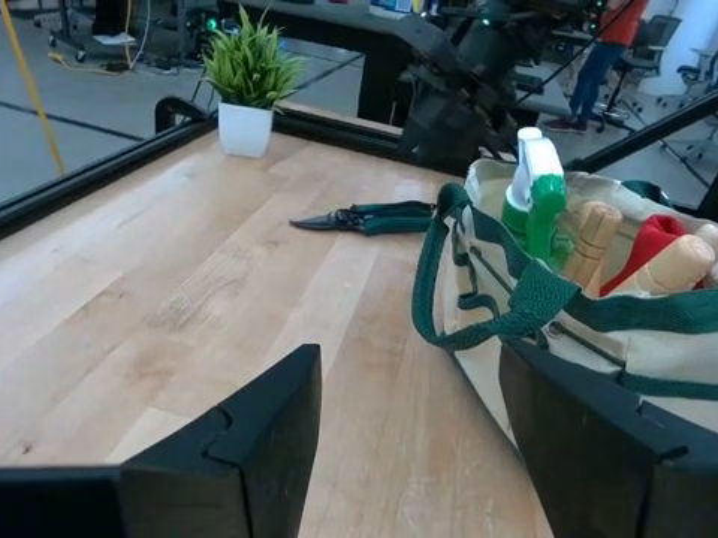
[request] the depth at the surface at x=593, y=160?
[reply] 68.3 centimetres
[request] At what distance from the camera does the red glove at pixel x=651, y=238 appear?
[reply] 29.0 centimetres
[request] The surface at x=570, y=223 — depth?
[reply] 29.5 centimetres
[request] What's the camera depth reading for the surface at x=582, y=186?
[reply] 33.2 centimetres
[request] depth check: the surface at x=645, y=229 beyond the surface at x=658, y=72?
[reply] No
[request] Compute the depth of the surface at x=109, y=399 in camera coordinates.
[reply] 29.1 centimetres
